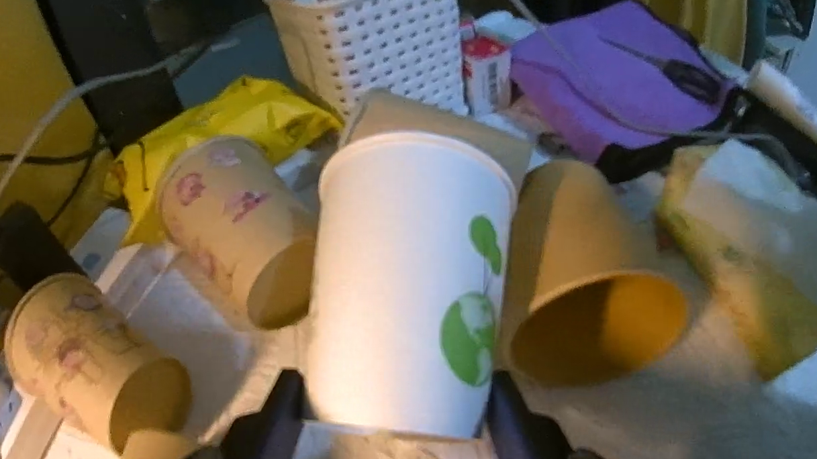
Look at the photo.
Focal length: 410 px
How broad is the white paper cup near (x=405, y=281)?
Roughly 2.1 inches.
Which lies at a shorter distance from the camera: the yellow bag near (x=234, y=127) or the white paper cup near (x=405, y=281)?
The white paper cup, it seems.
